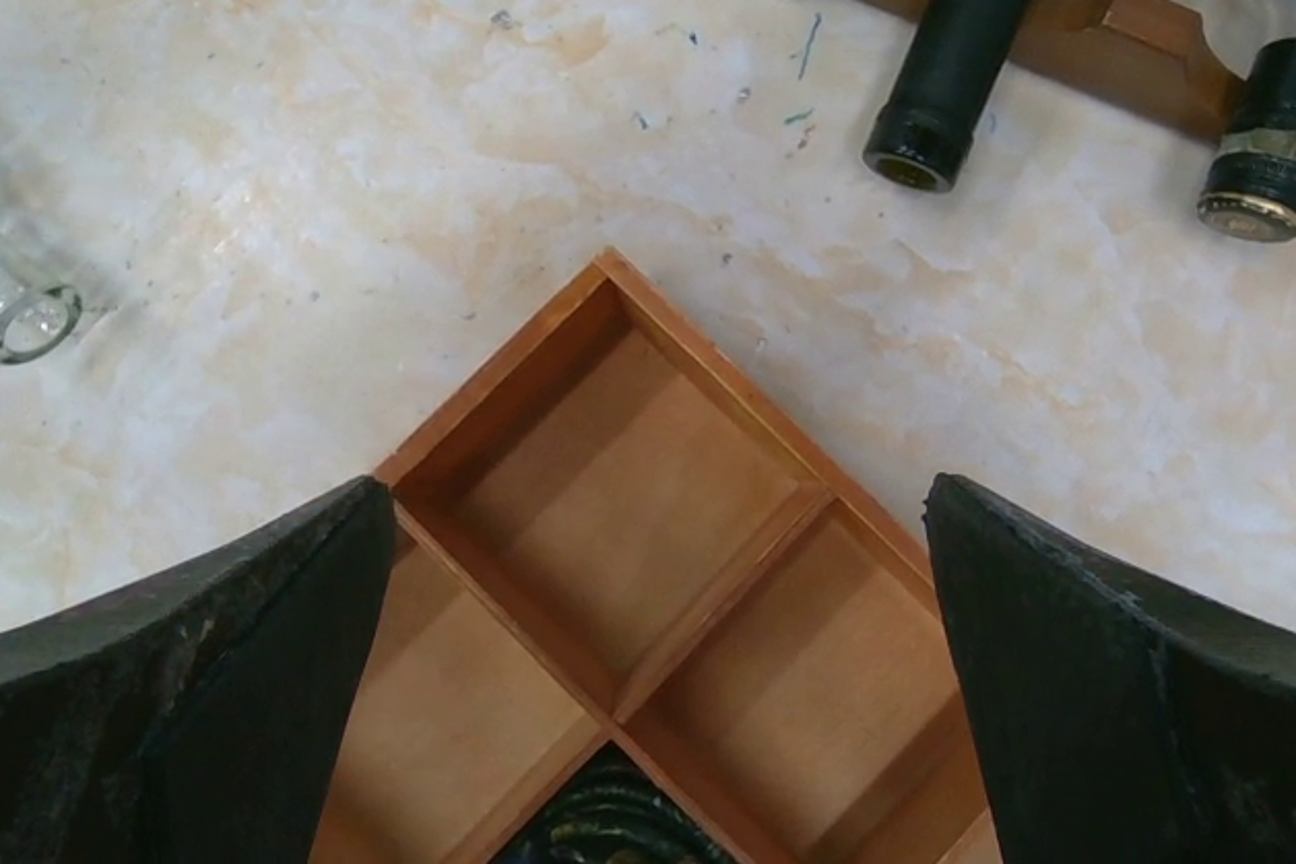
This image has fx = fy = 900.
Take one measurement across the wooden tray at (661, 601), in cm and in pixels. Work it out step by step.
True size ≈ 12.5 cm
Edges: (652, 285), (652, 776)
Apparent size = 776 - 285 = 491 px
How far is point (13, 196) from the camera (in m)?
0.287
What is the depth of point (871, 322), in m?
0.287
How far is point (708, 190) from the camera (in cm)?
29.2
